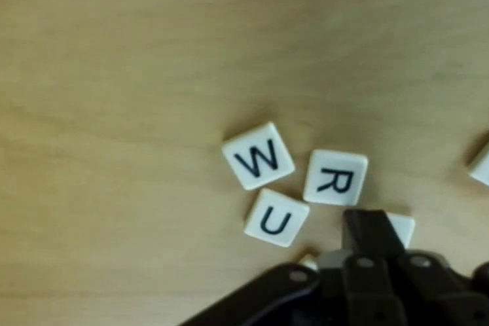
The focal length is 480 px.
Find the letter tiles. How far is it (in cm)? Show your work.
Position in the image: (336, 177)
Edges: (307, 174), (362, 183)
Span in the image = sqrt((362 - 307)**2 + (183 - 174)**2) = 56 px
Physical span ~ 1.9 cm
Distance = focal length * physical span / span in the image = 480 * 1.9 / 56 = 16.3 cm
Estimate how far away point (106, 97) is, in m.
0.148
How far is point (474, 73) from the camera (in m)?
0.145
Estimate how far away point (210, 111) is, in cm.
15.1
